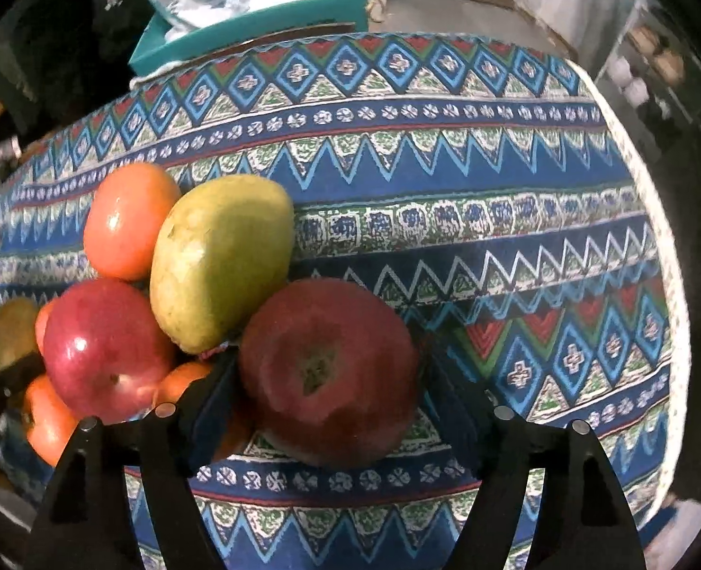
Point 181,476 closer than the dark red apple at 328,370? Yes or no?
yes
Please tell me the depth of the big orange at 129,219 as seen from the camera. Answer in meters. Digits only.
0.103
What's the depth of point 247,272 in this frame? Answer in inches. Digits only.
4.0
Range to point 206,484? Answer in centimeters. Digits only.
11.4
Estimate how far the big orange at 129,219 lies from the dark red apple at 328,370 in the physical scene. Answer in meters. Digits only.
0.110
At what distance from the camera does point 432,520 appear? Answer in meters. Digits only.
0.106
